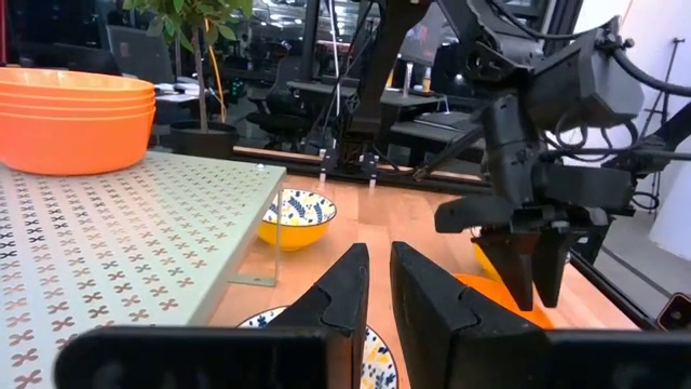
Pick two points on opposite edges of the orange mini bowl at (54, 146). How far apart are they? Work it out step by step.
Physical size ≈ 4.3 cm
Edge pixels: (77, 118), (78, 174)
Apparent size = √((78 - 77)² + (174 - 118)²) = 56 px
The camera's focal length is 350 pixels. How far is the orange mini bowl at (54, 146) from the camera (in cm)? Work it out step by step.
Distance from the camera = focal length × physical size / apparent size = 350 × 4.3 / 56 = 26.9 cm
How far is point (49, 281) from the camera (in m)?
0.151
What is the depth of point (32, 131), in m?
0.244
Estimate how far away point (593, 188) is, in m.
0.280
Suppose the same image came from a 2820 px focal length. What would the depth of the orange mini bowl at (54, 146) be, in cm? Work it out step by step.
Distance from the camera = focal length × physical size / apparent size = 2820 × 4.3 / 56 = 216.5 cm
